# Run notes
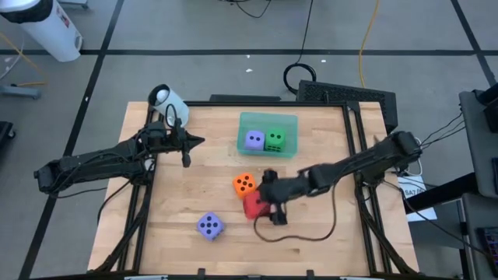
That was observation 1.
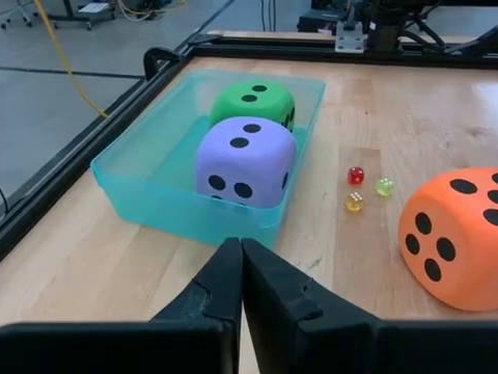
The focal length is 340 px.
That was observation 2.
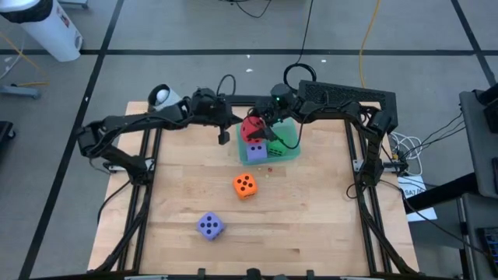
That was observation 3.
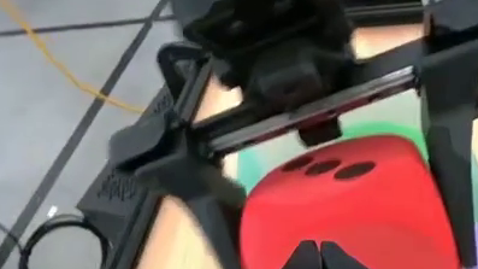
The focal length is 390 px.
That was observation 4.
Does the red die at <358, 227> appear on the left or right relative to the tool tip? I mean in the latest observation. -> right
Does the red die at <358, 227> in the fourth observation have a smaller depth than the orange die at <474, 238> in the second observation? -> yes
